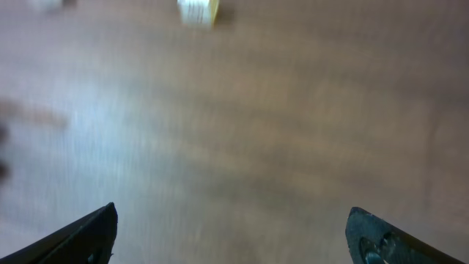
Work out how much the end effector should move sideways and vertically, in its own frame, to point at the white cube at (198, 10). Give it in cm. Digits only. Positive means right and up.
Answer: (-3.4, 8.2)
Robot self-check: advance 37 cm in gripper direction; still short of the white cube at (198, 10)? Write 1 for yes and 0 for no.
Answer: 0
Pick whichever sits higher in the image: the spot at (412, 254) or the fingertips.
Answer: the fingertips
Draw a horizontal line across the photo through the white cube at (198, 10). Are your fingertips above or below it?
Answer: below
